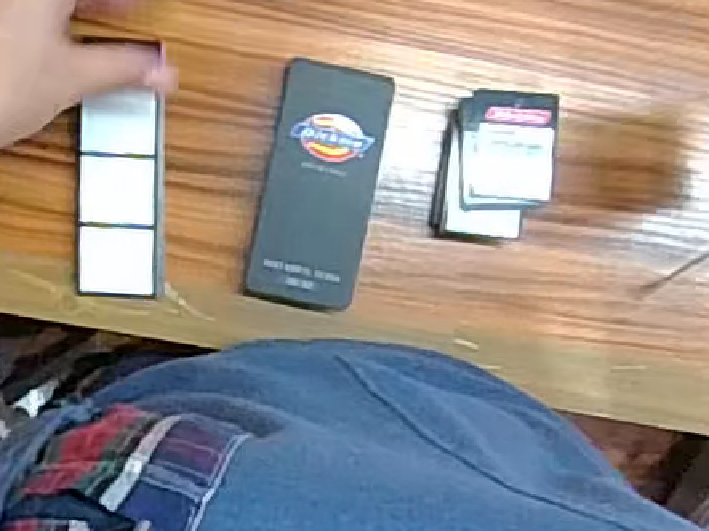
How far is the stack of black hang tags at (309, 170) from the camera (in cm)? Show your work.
Edge pixels: (344, 67), (293, 307)
Physical span ≈ 11.7 cm
Apparent span = √((344 - 293)² + (307 - 67)²) = 245 px
Focal length ≈ 990 px
Distance = focal length · physical span / apparent span = 990 · 11.7 / 245 = 47.3 cm
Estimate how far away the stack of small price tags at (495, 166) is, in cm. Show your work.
Edge pixels: (495, 90), (495, 243)
Physical span ≈ 7.3 cm
Apparent span = 243 - 90 = 153 px
Distance = focal length · physical span / apparent span = 990 · 7.3 / 153 = 47.2 cm
